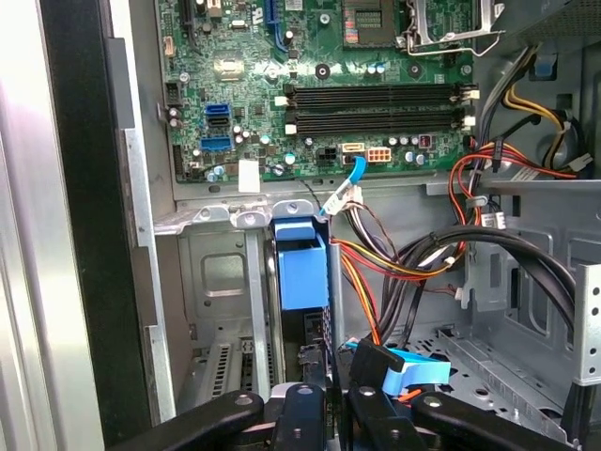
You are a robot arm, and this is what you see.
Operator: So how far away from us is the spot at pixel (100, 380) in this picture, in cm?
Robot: 14 centimeters.
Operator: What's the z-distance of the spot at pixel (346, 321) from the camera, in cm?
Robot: 32 centimeters.
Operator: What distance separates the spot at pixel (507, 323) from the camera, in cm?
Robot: 29 centimeters.
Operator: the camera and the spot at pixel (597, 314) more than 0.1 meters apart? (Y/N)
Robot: Y.
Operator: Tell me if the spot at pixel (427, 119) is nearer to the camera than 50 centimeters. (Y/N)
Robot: Y.
